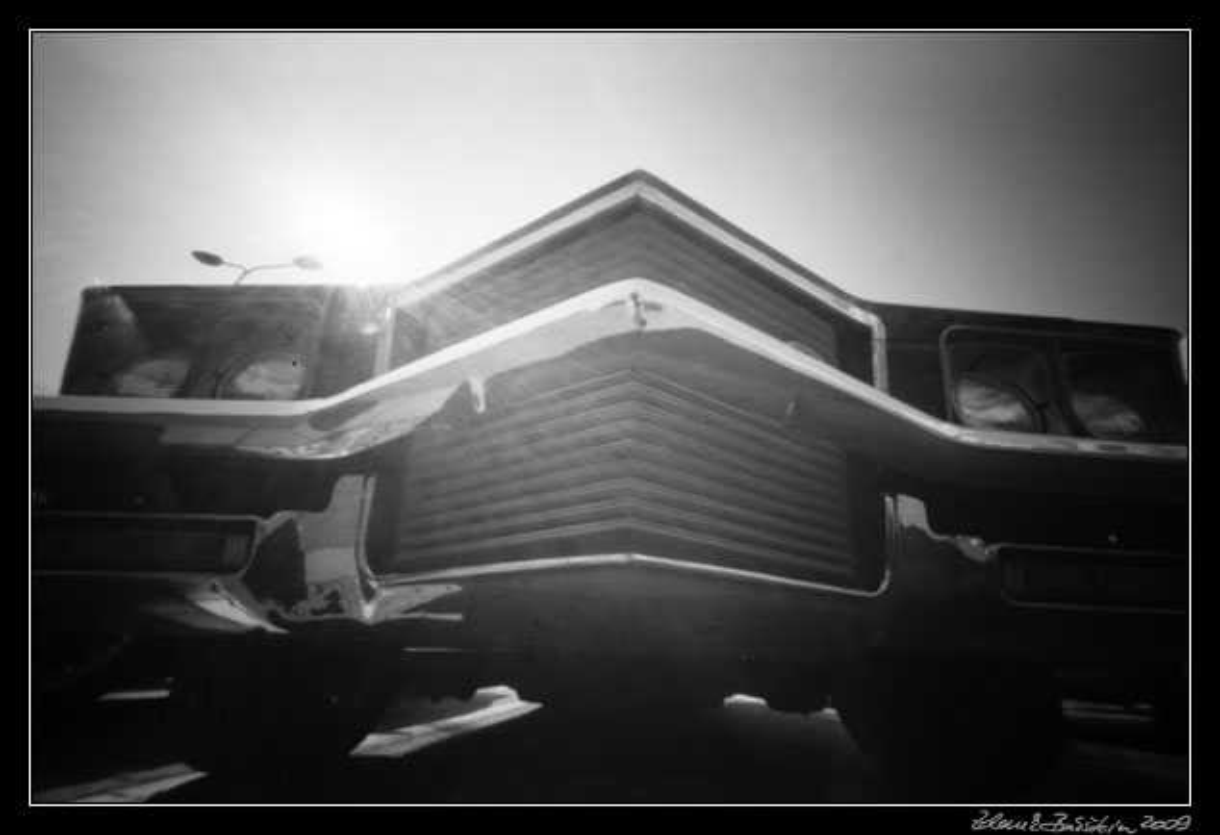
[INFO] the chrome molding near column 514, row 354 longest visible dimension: 176.9 centimetres
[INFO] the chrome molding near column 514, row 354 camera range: 112.7 centimetres
